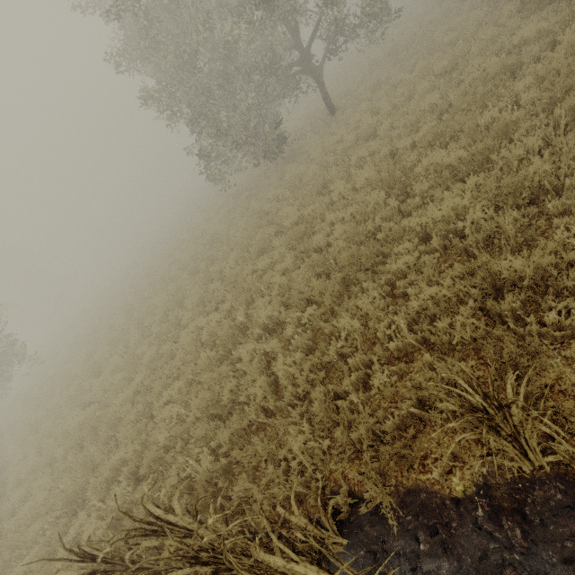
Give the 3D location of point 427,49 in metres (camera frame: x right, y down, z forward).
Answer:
(6.38, -10.85, 13.12)

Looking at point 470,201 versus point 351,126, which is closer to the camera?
point 470,201

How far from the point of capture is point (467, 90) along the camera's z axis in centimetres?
791

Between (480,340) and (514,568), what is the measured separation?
1.99 meters

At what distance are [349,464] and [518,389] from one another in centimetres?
217

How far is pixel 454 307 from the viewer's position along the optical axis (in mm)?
4117

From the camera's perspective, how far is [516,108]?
20.1ft

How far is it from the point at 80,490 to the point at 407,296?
8.82 metres

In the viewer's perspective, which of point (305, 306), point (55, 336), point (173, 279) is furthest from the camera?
point (55, 336)

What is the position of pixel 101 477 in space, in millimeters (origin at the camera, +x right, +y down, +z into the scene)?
(-4144, 4224, 6391)

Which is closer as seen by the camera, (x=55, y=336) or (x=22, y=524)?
(x=22, y=524)

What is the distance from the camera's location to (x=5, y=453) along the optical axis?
14.6m

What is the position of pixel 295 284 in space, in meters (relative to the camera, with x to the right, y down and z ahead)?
(0.18, -0.08, 6.90)

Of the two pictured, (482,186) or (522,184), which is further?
(482,186)

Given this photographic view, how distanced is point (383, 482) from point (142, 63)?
20724 mm

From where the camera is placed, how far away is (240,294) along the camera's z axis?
857 cm

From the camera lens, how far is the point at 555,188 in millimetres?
4332

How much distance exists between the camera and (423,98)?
9555mm

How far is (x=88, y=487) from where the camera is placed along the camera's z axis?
716cm

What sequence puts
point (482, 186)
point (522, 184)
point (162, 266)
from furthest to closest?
point (162, 266)
point (482, 186)
point (522, 184)

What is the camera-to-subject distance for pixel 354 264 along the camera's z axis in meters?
5.97

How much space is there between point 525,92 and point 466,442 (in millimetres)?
7166

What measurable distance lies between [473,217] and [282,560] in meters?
4.88
